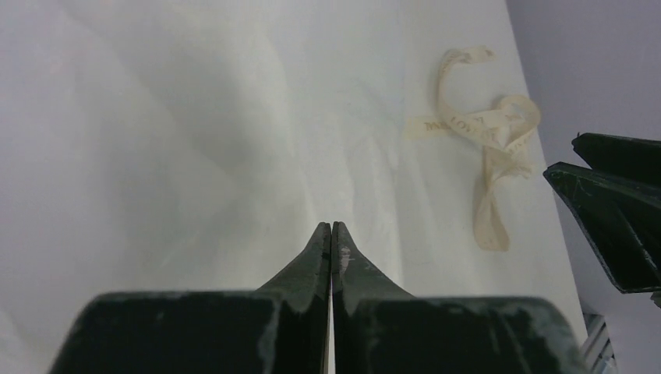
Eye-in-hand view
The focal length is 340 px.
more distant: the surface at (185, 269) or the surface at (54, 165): the surface at (185, 269)
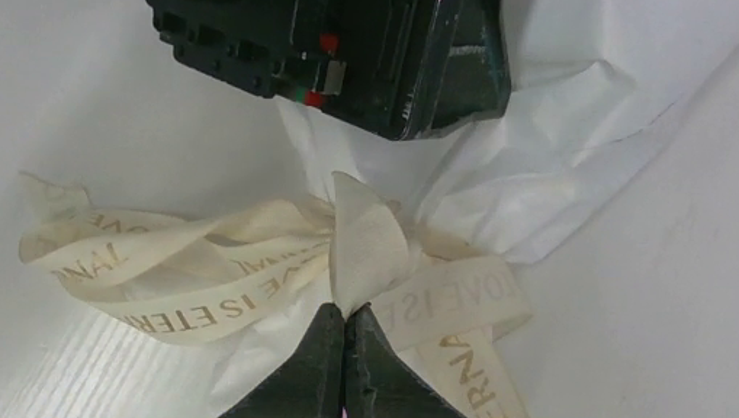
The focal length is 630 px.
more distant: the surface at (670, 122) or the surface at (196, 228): the surface at (670, 122)
